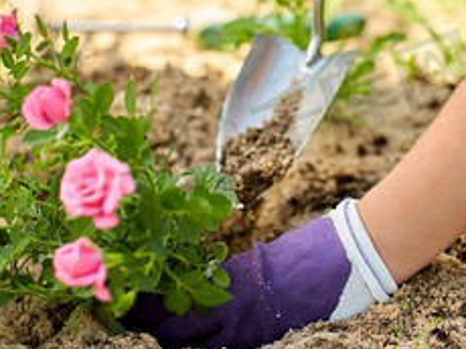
Prompt: What is the depth value of the white glove cuff @ 361,262? [m]
Response: 1.28 meters

Prompt: Checking: how far is the purple gardening glove @ 280,289 from the garden trowel @ 290,63? [m]
Response: 0.27 meters

Prompt: please estimate depth for the garden trowel
[m]
Response: 1.51 meters

